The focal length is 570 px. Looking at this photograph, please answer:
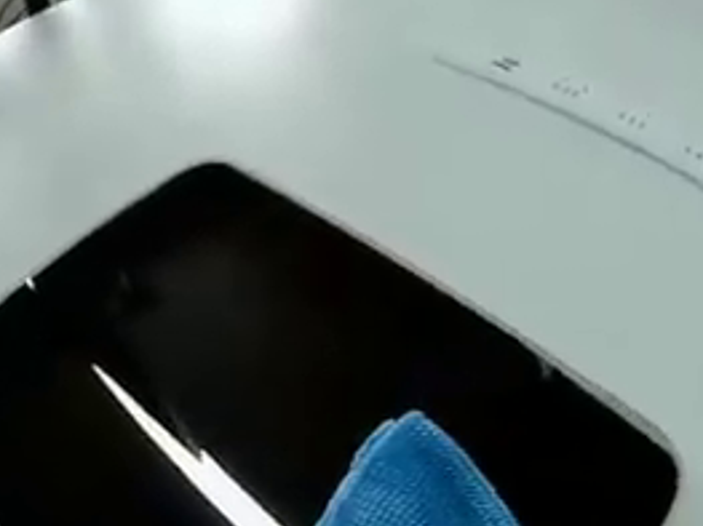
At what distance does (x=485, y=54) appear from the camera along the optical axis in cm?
35.3

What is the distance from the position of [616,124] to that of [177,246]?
0.243 metres

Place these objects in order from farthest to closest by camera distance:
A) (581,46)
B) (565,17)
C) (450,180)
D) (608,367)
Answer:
(565,17) > (581,46) > (450,180) > (608,367)

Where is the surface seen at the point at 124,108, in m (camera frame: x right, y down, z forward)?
(-0.138, -0.099, 0.320)

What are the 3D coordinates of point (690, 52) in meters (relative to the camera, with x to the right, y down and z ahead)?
(0.282, -0.195, 0.398)

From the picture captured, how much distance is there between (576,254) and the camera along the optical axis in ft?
0.712

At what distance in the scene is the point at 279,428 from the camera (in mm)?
160

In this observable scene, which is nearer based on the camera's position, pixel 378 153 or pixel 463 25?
pixel 378 153

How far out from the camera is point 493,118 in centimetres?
29.2

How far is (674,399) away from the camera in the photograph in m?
0.167

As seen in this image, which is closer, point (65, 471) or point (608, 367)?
point (65, 471)

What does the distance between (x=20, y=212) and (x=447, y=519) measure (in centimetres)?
25.3

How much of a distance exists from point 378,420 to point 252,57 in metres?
0.279

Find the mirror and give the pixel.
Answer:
(268, 433)

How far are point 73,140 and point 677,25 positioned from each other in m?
0.519

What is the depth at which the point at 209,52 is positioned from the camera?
0.370 meters

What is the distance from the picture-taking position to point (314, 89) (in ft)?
1.040

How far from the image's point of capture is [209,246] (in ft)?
0.713
